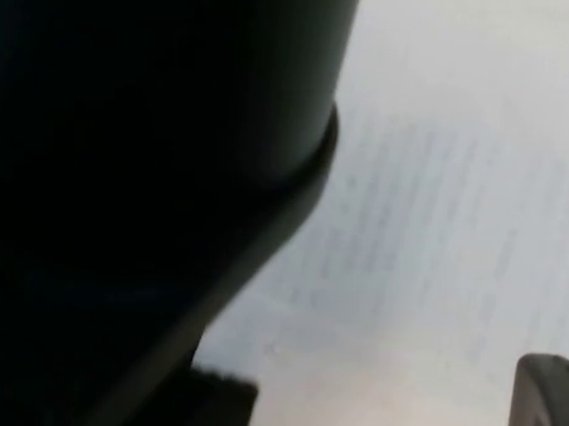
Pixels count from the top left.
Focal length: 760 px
Would the spot at pixel <366, 24> be more than 20 centimeters from the camera in this shot? (Y/N)
Y
Would the spot at pixel <564, 214> be more than 40 centimeters from the camera in this shot? (Y/N)
N
Would the spot at pixel <502, 278> be more than 10 centimeters from the camera in this shot? (Y/N)
Y
Would the spot at pixel <451, 28> be more than 10 centimeters from the camera in this shot? (Y/N)
Y
